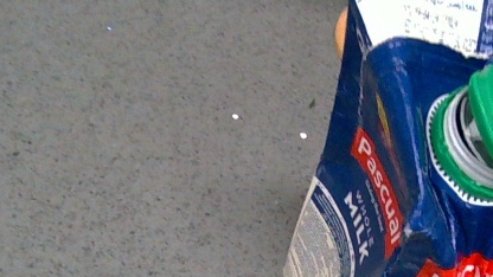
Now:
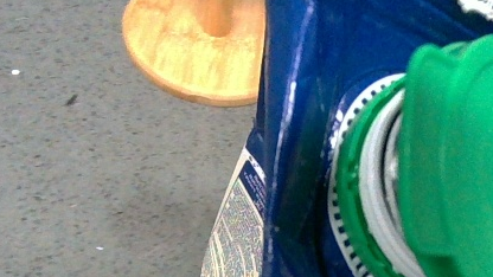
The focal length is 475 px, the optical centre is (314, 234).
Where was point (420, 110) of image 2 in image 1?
moved
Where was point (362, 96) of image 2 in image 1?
moved
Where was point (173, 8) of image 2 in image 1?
hidden
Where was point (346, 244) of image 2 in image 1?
moved
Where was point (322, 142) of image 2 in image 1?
moved
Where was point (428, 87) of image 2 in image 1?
moved
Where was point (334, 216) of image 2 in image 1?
moved
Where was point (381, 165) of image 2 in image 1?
moved
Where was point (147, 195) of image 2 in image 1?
hidden
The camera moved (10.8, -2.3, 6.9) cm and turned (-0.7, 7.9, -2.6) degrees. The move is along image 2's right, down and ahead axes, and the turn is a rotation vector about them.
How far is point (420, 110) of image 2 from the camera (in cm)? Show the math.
Same point in image 1: it moved, so can't triangulate
Depth: about 5.2 cm
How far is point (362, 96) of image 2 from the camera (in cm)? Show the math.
Same point in image 1: it moved, so can't triangulate
Depth: about 6.5 cm
